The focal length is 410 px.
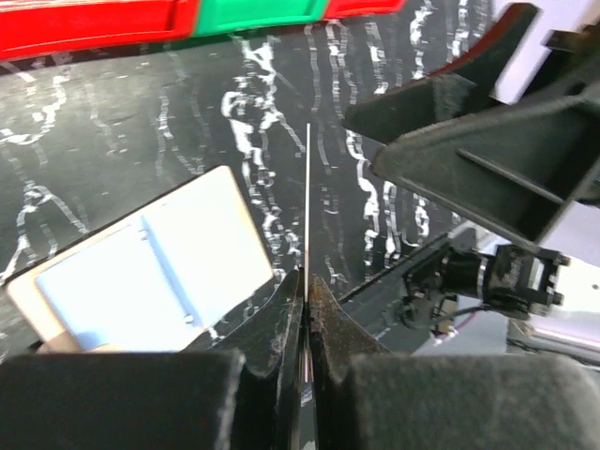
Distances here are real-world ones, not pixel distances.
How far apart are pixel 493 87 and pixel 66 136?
0.25 m

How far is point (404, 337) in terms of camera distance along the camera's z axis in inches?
20.31

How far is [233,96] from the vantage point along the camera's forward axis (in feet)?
1.04

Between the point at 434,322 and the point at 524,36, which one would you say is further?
the point at 434,322

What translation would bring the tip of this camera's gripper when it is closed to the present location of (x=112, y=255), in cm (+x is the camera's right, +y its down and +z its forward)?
(-11.9, 0.0, 10.6)

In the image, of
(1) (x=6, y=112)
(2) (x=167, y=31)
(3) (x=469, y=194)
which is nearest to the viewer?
(3) (x=469, y=194)

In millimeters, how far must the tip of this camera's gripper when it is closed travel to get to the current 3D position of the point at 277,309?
48

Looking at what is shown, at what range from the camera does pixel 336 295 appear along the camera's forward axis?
41.8 cm

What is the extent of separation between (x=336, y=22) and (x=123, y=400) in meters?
0.41

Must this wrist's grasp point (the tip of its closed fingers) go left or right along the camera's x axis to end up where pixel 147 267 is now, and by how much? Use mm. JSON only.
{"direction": "left", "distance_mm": 103}

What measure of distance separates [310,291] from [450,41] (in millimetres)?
538

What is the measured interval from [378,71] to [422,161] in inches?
12.05

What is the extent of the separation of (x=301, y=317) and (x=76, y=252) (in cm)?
19.4

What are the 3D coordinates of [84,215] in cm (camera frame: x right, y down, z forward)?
(-13.1, -0.6, 25.0)

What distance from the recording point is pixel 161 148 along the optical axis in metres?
0.28

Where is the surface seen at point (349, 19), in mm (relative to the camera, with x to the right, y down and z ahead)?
(49, -204, 400)

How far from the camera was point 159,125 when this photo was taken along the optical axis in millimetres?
277

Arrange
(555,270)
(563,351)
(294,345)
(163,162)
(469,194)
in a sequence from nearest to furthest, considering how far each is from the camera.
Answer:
(294,345), (469,194), (163,162), (555,270), (563,351)

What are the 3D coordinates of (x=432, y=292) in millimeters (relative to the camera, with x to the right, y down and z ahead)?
(179, 90, 540)

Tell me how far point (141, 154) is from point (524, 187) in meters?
0.23

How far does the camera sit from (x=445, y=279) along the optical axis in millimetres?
545

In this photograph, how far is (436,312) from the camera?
55.5 cm

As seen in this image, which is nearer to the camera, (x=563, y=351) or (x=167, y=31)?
(x=167, y=31)

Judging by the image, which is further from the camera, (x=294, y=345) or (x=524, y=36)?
(x=524, y=36)

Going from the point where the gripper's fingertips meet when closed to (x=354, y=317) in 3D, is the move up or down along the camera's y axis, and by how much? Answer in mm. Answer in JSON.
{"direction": "down", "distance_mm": 83}

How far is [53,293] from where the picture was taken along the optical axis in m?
0.23

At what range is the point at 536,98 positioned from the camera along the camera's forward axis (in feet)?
0.52
